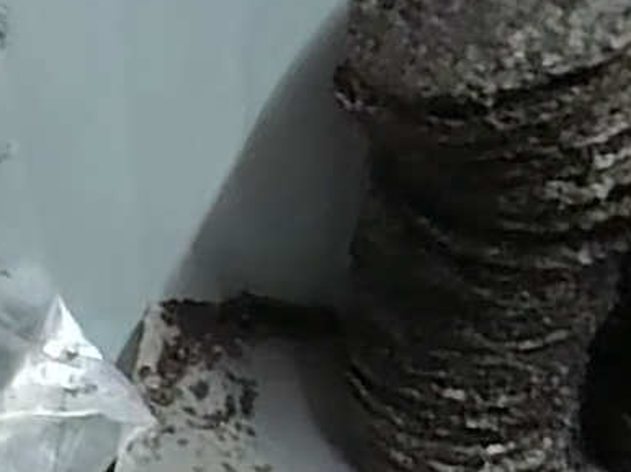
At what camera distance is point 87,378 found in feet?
3.025

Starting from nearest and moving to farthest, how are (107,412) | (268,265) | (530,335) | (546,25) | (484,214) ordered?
1. (546,25)
2. (484,214)
3. (530,335)
4. (107,412)
5. (268,265)

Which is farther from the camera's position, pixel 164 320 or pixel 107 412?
pixel 164 320

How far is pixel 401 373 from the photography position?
83.5 cm

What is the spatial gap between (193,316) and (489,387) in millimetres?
355

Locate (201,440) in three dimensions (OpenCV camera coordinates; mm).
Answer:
(-103, 186, 919)

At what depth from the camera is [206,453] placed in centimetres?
90.9

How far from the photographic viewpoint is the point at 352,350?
2.863 feet

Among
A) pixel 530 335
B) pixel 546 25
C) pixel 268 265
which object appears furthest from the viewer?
pixel 268 265

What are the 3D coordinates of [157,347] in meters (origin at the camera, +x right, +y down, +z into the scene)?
(-0.161, 0.114, 1.026)

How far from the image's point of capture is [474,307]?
2.550ft

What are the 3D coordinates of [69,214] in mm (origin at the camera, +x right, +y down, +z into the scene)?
(-250, -22, 1018)

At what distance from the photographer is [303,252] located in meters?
0.944

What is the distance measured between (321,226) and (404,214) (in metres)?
0.170

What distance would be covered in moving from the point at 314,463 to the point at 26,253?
373 millimetres

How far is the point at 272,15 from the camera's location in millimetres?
1206

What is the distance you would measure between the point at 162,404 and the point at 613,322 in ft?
1.369

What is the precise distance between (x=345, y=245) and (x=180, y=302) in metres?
0.258

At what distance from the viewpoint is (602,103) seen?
650 millimetres

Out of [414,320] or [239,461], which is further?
[239,461]

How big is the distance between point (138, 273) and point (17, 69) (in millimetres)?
281

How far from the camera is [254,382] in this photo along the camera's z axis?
0.971 metres

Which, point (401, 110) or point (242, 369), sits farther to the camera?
point (242, 369)
